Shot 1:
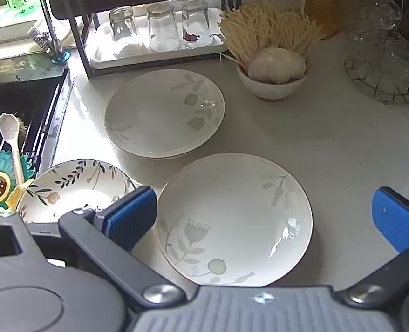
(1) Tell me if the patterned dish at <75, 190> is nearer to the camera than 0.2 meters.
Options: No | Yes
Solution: No
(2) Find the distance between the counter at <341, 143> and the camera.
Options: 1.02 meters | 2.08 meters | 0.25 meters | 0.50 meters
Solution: 0.50 meters
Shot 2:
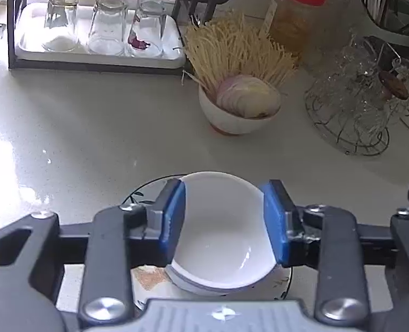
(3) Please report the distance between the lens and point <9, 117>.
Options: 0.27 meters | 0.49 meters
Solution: 0.49 meters
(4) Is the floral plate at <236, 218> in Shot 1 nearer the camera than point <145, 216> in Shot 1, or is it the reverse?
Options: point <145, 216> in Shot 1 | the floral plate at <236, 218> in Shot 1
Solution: point <145, 216> in Shot 1
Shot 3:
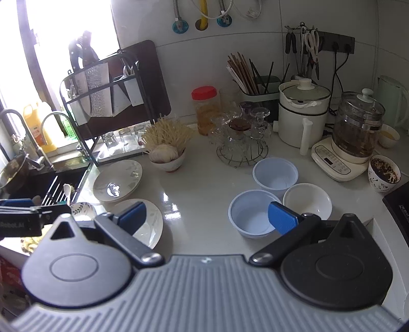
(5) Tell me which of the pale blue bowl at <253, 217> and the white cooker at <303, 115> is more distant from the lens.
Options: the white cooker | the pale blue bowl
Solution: the white cooker
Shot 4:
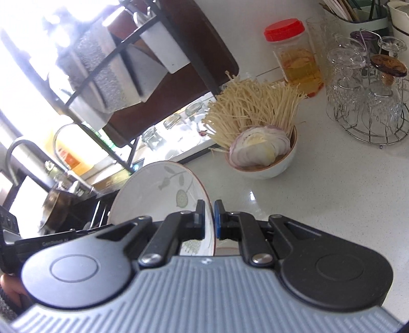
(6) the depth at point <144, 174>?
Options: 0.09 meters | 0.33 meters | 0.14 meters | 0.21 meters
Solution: 0.21 meters
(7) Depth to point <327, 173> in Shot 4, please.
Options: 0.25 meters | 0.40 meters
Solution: 0.25 meters
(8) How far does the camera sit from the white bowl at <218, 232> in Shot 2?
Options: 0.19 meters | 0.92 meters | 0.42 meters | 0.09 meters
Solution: 0.42 meters
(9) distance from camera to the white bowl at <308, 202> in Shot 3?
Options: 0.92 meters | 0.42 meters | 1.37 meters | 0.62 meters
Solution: 0.42 meters
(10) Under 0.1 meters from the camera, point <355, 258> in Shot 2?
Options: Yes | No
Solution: Yes
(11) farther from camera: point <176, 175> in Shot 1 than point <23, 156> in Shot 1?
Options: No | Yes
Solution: No
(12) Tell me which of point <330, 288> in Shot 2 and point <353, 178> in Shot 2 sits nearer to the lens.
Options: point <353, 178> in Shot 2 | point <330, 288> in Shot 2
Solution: point <330, 288> in Shot 2
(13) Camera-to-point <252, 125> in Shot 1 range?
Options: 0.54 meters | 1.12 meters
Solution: 0.54 meters
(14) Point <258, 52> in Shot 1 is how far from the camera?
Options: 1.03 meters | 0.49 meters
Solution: 0.49 meters
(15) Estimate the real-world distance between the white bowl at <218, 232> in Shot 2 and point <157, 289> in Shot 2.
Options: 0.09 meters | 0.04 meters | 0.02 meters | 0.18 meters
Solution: 0.09 meters
